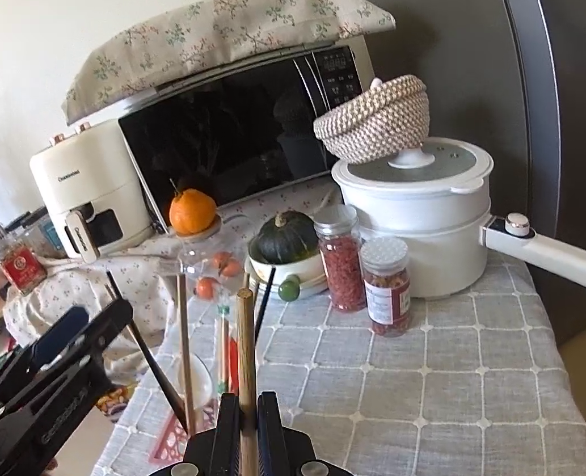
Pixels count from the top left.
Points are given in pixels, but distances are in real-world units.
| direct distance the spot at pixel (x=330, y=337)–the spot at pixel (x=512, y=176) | 43.6cm |
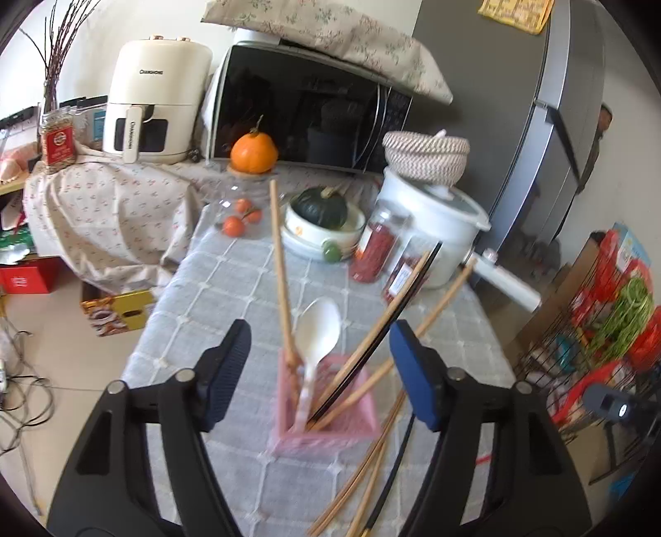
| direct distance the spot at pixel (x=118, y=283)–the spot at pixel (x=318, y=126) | 59.2cm |
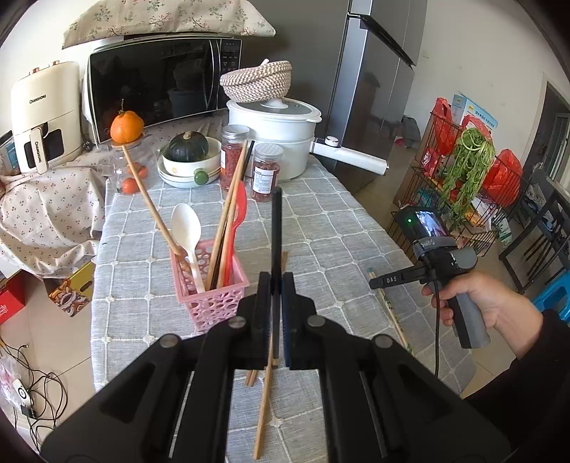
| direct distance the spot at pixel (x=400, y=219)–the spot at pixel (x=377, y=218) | 82.2cm |
